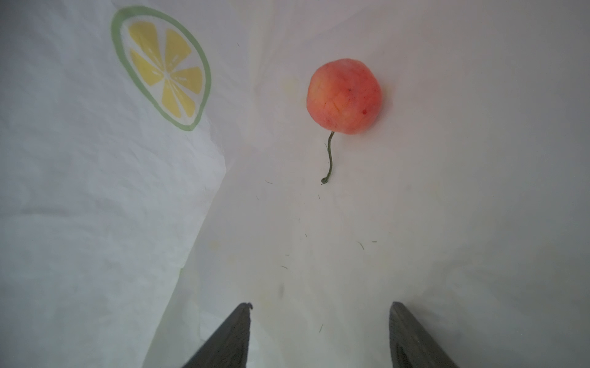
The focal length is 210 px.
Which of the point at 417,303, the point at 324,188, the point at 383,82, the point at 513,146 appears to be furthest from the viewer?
the point at 324,188

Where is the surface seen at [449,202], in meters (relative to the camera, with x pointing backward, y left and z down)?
(-0.084, -0.060, 0.006)

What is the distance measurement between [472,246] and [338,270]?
7.2 cm

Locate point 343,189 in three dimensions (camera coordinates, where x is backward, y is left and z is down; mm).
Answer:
(-133, -27, 2)

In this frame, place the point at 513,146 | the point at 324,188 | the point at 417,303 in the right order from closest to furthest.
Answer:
the point at 513,146 → the point at 417,303 → the point at 324,188

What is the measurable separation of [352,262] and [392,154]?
6.2 centimetres

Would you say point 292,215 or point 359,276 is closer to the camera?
point 359,276

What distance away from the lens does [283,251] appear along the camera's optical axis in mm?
181

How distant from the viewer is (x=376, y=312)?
0.10m

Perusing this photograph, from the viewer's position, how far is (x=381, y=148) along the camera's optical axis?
11.2cm

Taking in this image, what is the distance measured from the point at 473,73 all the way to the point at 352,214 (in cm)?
8.1

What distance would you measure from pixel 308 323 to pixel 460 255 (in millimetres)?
107

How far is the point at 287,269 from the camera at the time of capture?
0.17 meters

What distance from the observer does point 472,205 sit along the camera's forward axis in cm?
7.7

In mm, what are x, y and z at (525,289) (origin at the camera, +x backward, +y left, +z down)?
(-64, -70, 30)

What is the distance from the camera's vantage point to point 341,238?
0.426 ft

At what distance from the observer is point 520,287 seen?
65 millimetres

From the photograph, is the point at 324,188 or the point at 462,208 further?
the point at 324,188

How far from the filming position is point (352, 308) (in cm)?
11.7

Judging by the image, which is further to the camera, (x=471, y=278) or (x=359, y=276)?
(x=359, y=276)

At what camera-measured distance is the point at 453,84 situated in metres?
0.09

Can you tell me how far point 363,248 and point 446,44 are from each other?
0.326 ft

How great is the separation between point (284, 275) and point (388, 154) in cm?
12.5
